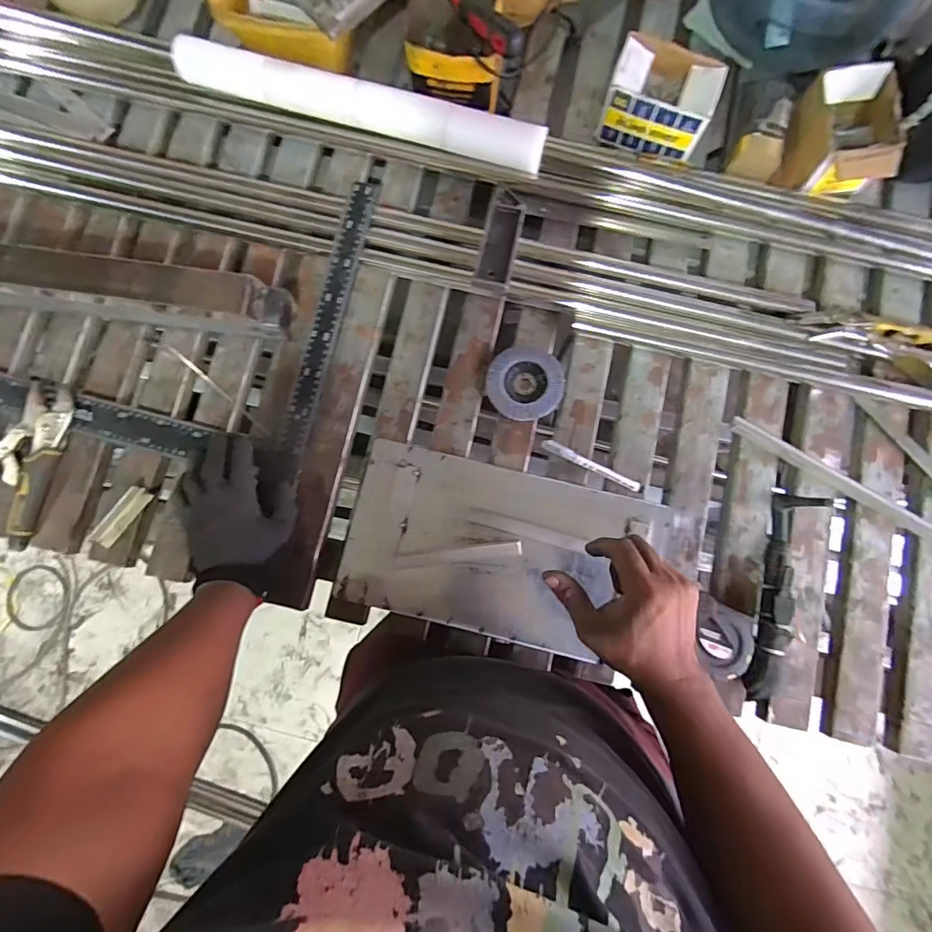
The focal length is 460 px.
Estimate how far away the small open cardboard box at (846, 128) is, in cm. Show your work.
Opposite edges: (783, 140), (906, 140)
True size across the view ~ 15.8 cm
Apparent size = 906 - 783 = 123 px
Distance = focal length * true size / apparent size = 460 * 15.8 / 123 = 59.1 cm
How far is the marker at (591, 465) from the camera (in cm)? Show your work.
Opposite edges: (542, 442), (641, 491)
True size across the view ~ 13.9 cm
Apparent size = sqrt((641 - 542)**2 + (491 - 442)**2) = 110 px
Distance = focal length * true size / apparent size = 460 * 13.9 / 110 = 58.1 cm
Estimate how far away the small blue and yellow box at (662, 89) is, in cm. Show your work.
Opposite edges: (676, 43), (642, 156)
True size across the view ~ 15.5 cm
Apparent size = sqrt((676 - 642)**2 + (156 - 43)**2) = 118 px
Distance = focal length * true size / apparent size = 460 * 15.5 / 118 = 60.4 cm
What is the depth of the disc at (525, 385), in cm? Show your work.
Opposite edges: (484, 385), (565, 385)
True size across the view ~ 10.4 cm
Apparent size = 565 - 484 = 81 px
Distance = focal length * true size / apparent size = 460 * 10.4 / 81 = 59.1 cm
